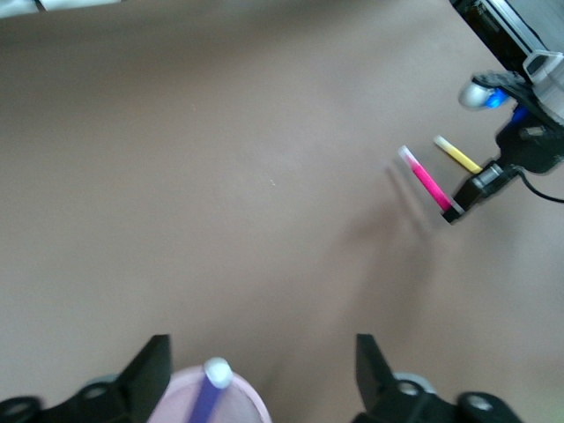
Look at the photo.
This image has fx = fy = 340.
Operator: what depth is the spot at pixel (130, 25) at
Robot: 426 mm
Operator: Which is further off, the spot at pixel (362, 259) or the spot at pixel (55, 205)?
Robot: The spot at pixel (362, 259)
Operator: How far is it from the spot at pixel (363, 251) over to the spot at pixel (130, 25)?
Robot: 414 mm
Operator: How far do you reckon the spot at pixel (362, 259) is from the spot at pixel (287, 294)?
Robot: 123 mm
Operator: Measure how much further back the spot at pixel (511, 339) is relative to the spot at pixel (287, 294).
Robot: 128 mm
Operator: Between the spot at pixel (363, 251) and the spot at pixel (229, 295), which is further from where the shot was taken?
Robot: The spot at pixel (363, 251)
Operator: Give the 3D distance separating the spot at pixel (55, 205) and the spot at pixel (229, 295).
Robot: 179 mm
